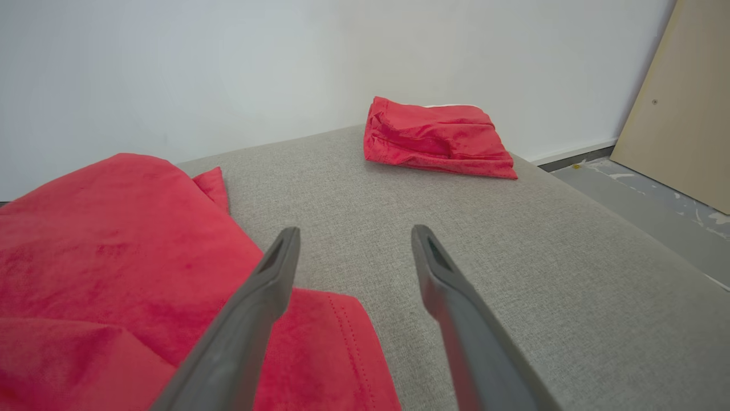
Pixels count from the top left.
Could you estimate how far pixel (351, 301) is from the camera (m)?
~0.17 m
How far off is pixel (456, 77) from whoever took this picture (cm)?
~62 cm
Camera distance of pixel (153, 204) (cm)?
~24 cm
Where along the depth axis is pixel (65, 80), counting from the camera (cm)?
~42 cm
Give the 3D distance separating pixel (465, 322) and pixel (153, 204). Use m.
~0.27 m
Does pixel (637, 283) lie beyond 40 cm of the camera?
No
